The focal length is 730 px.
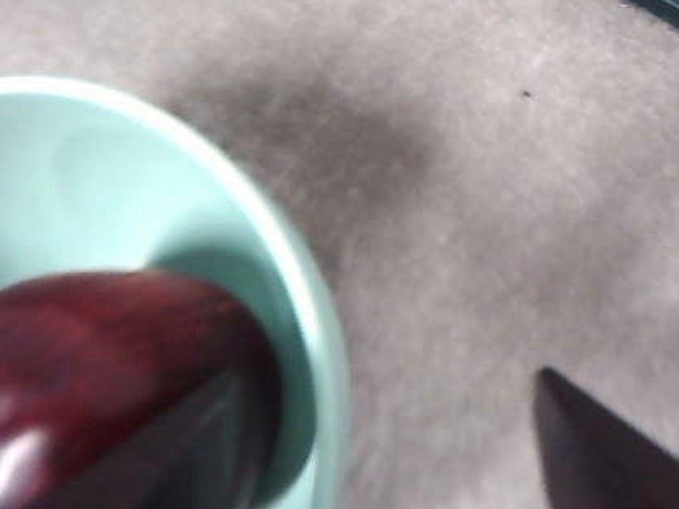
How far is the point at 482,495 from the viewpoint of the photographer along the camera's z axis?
0.16 metres

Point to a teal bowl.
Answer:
(13, 172)

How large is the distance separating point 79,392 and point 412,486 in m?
0.08

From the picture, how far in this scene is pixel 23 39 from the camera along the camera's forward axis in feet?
0.65

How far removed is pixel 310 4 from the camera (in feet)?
0.57

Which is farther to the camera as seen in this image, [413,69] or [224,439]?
[413,69]

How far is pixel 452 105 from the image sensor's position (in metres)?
0.16

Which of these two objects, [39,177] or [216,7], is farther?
[216,7]

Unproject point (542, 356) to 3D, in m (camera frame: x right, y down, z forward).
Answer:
(0.044, 0.022, 0.157)

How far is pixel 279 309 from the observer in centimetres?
16.1

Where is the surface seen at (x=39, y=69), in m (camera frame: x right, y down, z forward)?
(-0.078, -0.049, 0.197)

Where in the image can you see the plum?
(79, 385)

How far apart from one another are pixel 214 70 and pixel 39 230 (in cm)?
5.5

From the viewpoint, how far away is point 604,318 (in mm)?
153

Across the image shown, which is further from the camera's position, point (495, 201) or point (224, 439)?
point (495, 201)

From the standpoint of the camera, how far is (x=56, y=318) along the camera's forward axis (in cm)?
12.9

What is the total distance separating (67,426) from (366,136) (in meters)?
0.09

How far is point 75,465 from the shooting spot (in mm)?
115

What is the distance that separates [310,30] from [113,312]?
0.273ft
